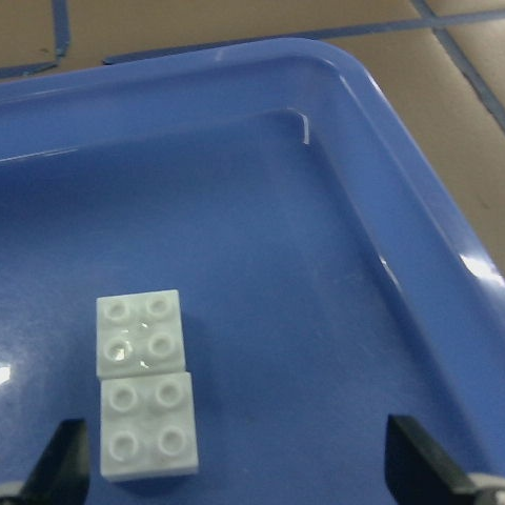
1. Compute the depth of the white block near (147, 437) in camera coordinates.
The depth is 16.2 cm.
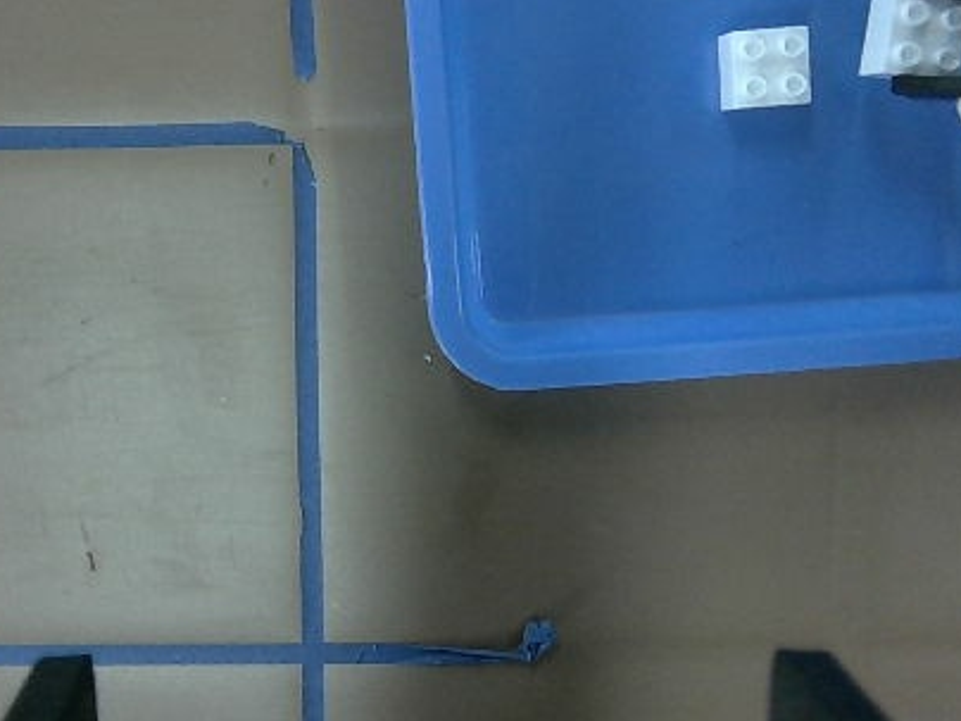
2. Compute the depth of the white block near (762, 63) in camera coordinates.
The depth is 45.6 cm.
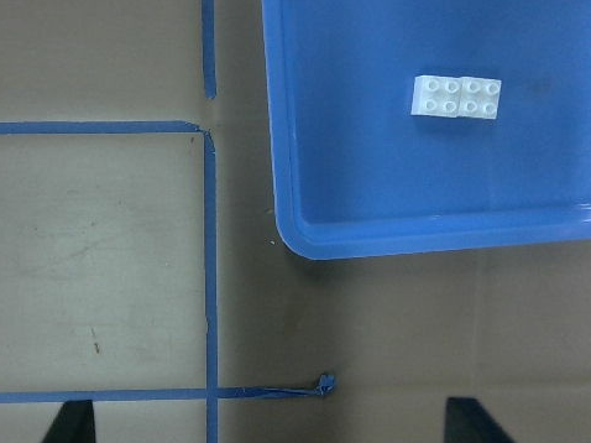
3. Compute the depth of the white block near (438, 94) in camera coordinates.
The depth is 46.6 cm.
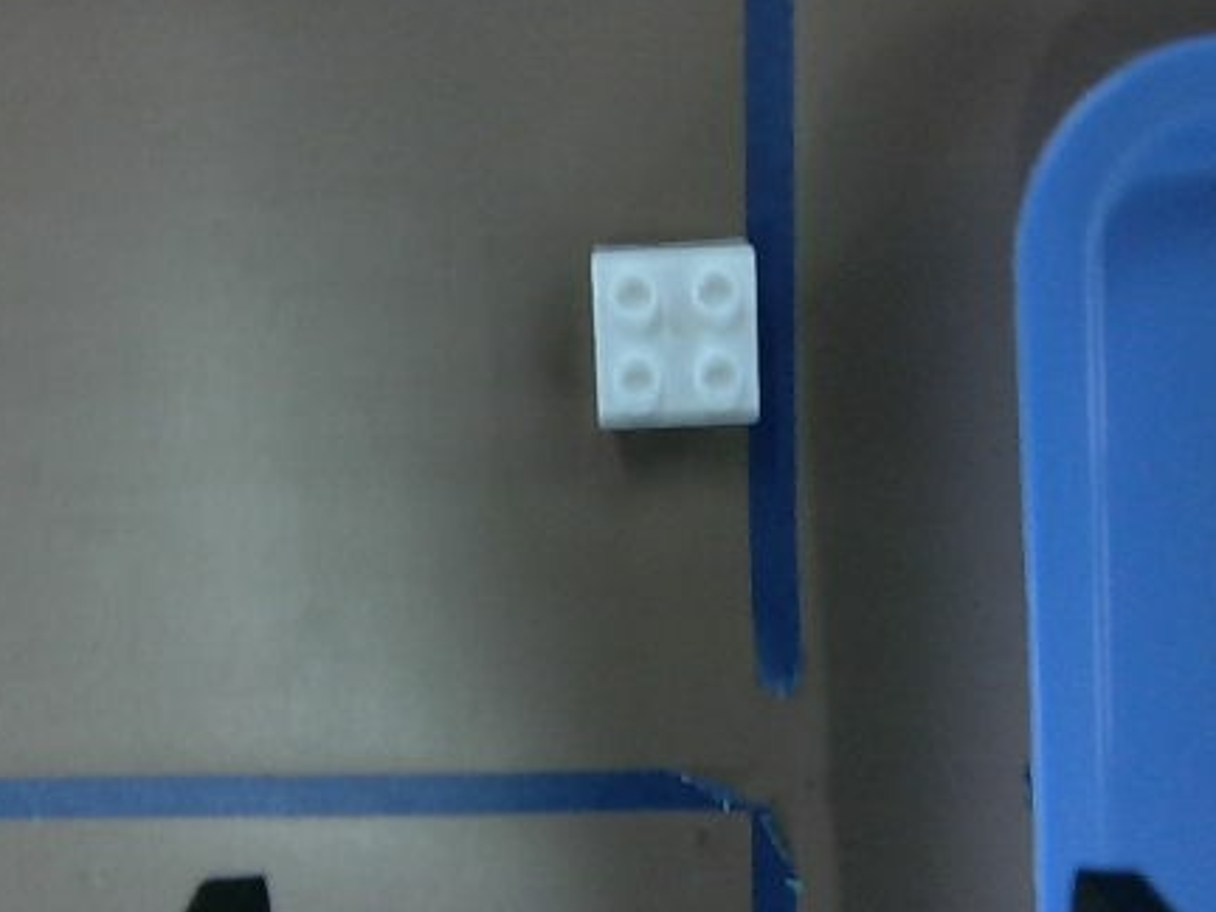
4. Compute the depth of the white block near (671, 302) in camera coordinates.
The depth is 26.0 cm.
